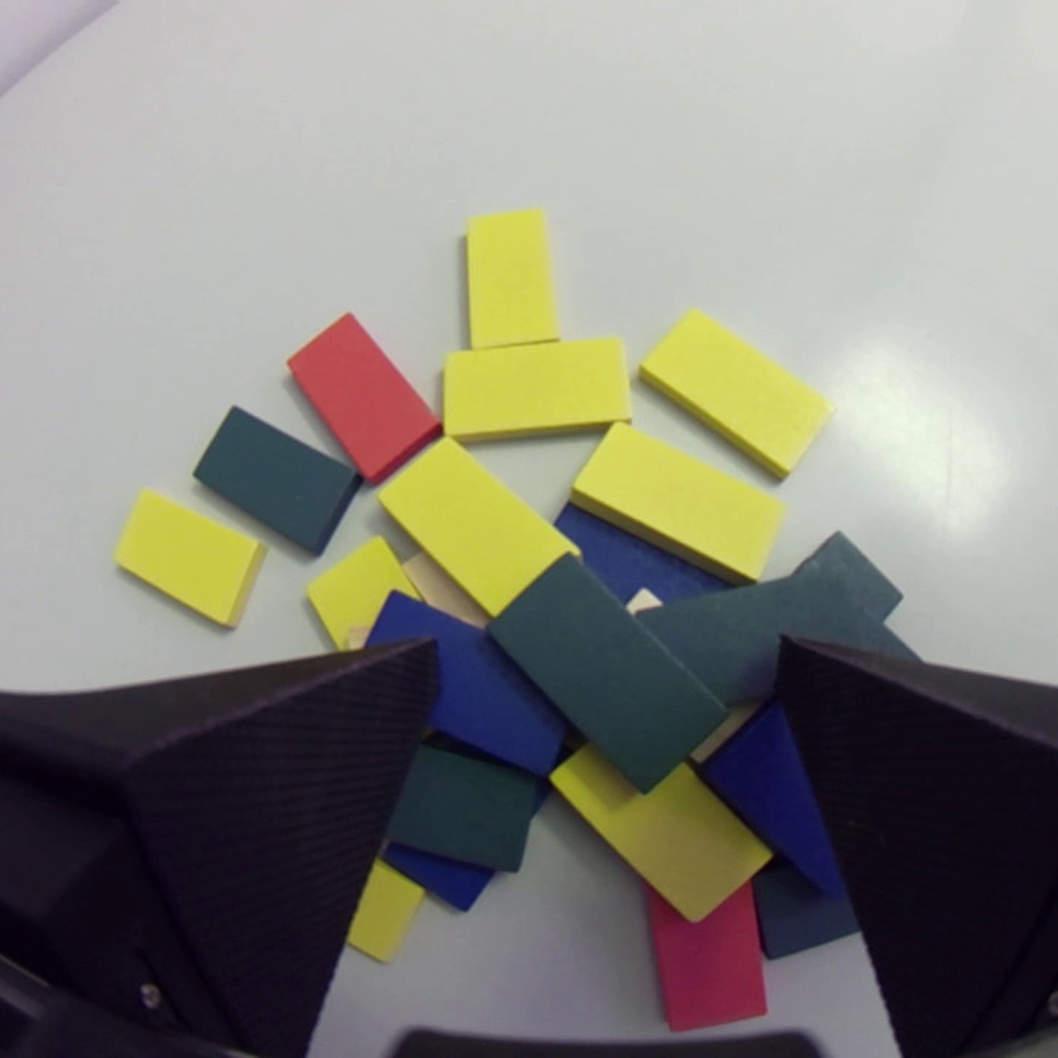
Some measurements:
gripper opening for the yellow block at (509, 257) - 2.0 centimeters.
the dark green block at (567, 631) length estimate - 4.1 centimeters.
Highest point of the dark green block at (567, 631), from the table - 2.1 centimeters.
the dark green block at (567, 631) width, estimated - 2.1 centimeters.
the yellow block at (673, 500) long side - 4.2 centimeters.
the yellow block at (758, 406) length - 4.1 centimeters.
